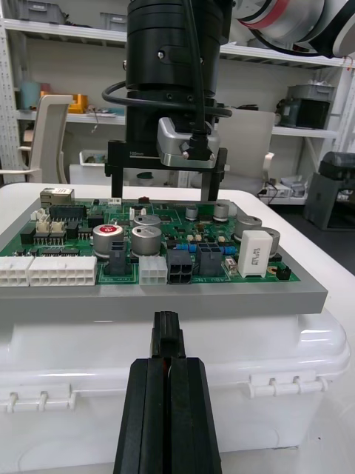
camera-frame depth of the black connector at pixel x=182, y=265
15.4 centimeters
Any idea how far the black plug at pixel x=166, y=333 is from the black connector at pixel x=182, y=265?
4.4 centimeters
